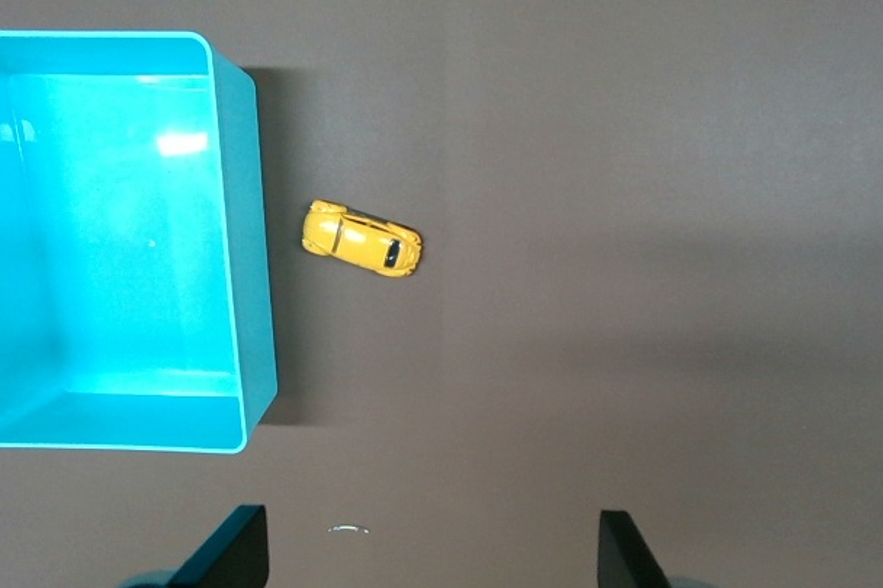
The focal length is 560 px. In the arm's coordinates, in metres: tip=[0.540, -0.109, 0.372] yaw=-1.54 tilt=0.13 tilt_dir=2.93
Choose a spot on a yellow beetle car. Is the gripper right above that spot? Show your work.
Yellow beetle car: pixel (363, 241)
Where the gripper would land: (470, 311)
Error right in the picture ≈ -0.089 m
Error up in the picture ≈ 0.070 m
Picture right, in the arm's axes = (cos(yaw), sin(yaw)) = (cos(-1.54), sin(-1.54)) = (0.031, -1.000)
Picture up, in the arm's axes = (-sin(yaw), cos(yaw)) = (1.000, 0.031)
Move = error right * picture right + error up * picture up = -0.089 * (0.031, -1.000) + 0.070 * (1.000, 0.031) = (0.067, 0.091) m
Goal = tip + move = (0.540, -0.109) + (0.067, 0.091) = (0.607, -0.018) m
Distance to move = sqrt(0.067^2 + 0.091^2) = 0.113 m
Lined up (within 0.02 m)? 0.113 >= 0.02, so no
